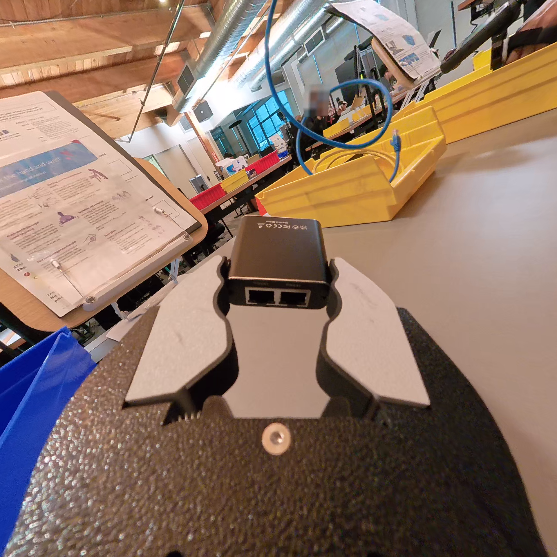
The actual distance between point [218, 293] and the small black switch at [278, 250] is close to 44 mm.
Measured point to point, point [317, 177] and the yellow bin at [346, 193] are 52 mm apart.
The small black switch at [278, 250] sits 126 mm from the camera.
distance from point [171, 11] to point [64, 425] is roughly 5847 mm
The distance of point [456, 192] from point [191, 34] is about 5807 mm.
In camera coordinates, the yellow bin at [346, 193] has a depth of 362 mm.
